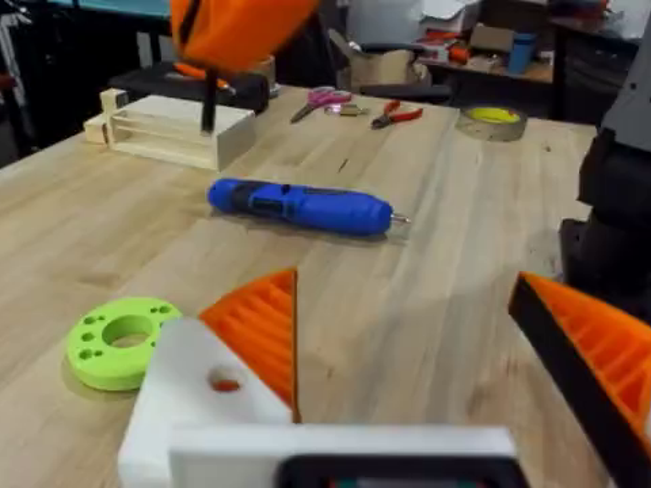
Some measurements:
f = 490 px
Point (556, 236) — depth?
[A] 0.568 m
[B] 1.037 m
A
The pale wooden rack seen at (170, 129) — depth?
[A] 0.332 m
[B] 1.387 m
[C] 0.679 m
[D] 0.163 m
C
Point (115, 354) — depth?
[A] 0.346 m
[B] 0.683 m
A
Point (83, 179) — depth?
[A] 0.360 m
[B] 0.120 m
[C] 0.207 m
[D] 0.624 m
D
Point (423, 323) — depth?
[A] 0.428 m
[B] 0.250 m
A
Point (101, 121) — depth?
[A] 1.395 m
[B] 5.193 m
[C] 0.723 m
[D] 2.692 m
C
